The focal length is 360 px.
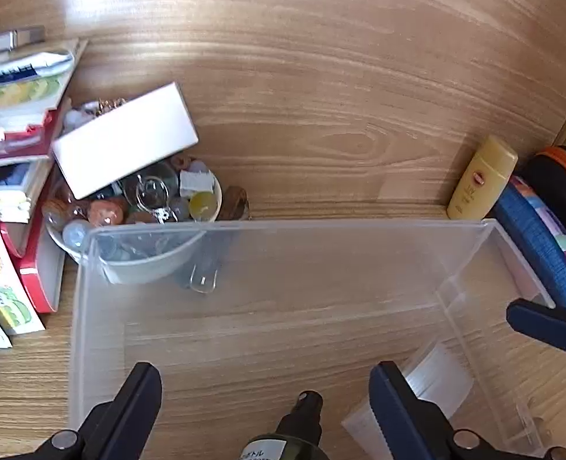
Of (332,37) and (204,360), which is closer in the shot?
(204,360)

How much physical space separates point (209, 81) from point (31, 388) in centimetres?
22.1

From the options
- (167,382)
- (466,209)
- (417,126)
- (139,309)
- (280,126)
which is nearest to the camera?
(167,382)

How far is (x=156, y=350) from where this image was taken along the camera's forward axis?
0.622ft

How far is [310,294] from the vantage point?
0.23 metres

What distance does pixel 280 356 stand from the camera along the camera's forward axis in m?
0.20

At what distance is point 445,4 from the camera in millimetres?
223

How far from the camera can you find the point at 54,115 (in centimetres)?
14.3

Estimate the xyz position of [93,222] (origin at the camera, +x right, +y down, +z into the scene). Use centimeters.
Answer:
(-9.7, -0.6, 16.8)

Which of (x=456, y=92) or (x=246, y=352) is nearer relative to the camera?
(x=246, y=352)

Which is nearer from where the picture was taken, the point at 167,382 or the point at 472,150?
the point at 167,382

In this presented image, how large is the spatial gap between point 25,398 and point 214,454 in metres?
0.11

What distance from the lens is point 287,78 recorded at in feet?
0.80

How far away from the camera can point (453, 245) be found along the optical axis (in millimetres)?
227

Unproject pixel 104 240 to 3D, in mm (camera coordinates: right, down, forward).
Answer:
(-82, 3, 152)

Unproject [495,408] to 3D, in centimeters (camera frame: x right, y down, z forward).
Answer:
(15.5, 12.1, 20.2)

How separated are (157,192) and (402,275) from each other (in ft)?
0.54

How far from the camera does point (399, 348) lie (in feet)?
0.74

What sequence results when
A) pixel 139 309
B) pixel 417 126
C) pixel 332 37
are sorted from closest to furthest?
pixel 139 309, pixel 332 37, pixel 417 126

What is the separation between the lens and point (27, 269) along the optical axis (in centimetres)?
14.9

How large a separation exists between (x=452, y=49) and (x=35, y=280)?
1.115 feet

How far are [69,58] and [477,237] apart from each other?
266 millimetres

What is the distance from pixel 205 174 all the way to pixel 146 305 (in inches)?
3.44
